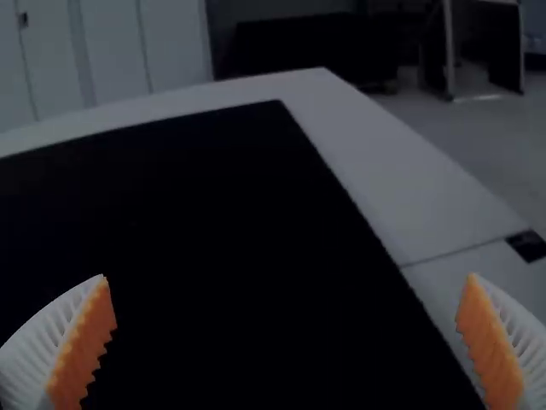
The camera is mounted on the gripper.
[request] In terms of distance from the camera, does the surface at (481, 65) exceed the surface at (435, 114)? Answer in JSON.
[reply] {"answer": true}
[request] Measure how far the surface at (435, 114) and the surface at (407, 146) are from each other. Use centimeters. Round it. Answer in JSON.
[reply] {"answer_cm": 240}
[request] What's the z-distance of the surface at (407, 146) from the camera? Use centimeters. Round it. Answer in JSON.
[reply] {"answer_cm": 68}
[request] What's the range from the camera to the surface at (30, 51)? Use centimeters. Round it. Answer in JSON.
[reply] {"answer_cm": 281}
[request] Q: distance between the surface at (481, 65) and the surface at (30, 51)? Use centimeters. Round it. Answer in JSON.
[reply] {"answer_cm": 395}
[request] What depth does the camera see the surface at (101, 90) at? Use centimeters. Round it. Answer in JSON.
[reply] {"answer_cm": 312}
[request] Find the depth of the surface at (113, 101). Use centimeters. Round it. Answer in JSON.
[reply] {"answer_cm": 318}
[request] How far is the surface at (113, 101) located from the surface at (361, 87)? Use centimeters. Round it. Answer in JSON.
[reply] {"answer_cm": 181}
